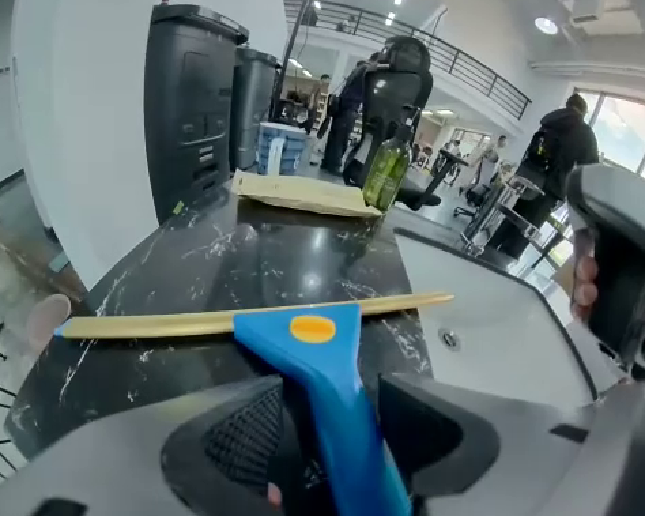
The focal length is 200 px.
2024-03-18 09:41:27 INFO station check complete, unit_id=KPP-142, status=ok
Tell me how far it is between point (174,147) and the handle at (340,448). (in cm)
Answer:
Approx. 100.5 centimetres.
In this image, is point (223,142) over 200 centimetres away from the camera?
Answer:
Nope.
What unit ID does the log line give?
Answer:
KPP-142
The handle at (340,448) is it farther from camera than point (237,170)?
Answer:
Nope.
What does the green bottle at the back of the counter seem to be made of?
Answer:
Most likely glass
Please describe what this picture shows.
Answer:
A gripper holds a blue-handled tool with a long pale bar over a dark countertop with a white sink, with a mug, a bottle, bins and people in a bright indoor space behind it.
distance camera point (347,121)
(in cm)
Answer:
Approx. 205.5 centimetres.
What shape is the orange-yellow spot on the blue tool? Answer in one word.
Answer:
Oval
